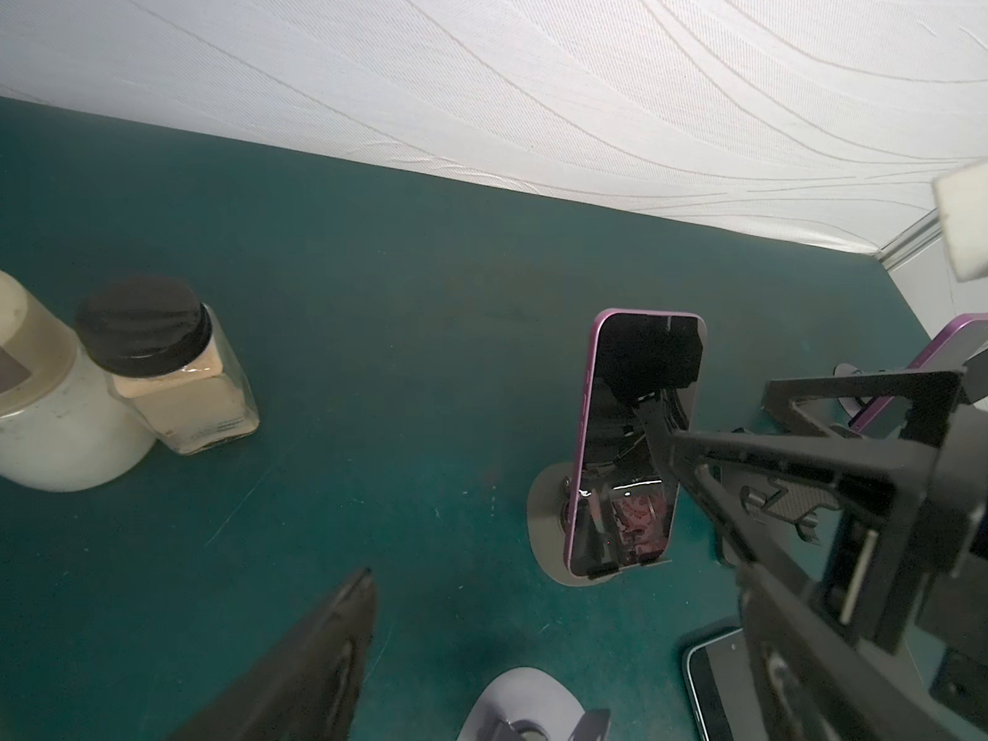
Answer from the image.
Q: How far must I push the gripper forward so the fingertips line up with the phone stand seen at (548, 489) (mm)? A rough figure will do. Don't use digits.
A: one hundred seventy-eight millimetres
Q: What's the left-right separation from the fingertips to the phone stand seen at (548, 489) (mm)? A rough figure will do. Don't use digits.
A: two millimetres left
